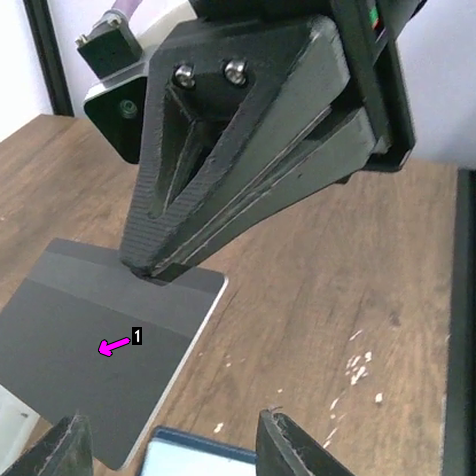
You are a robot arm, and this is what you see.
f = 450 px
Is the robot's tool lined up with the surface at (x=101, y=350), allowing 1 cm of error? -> no
